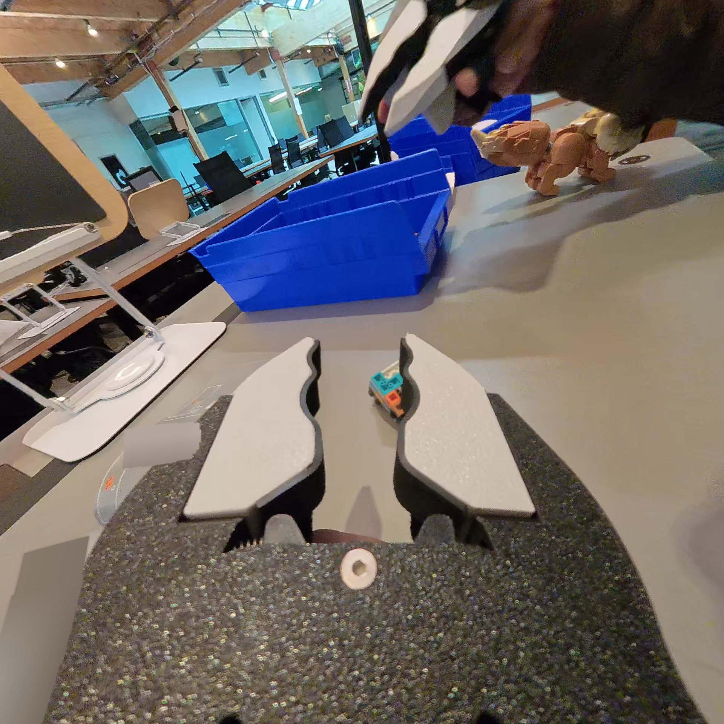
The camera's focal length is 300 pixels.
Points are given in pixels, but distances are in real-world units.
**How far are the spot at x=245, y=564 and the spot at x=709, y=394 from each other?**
About 9.4 inches

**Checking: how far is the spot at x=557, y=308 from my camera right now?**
About 10.0 inches

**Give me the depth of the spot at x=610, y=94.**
About 11.5 inches

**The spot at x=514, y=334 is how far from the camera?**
About 9.7 inches

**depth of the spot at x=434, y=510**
About 2.7 inches

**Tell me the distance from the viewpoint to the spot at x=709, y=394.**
About 6.5 inches

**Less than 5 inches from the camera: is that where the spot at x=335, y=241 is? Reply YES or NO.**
NO

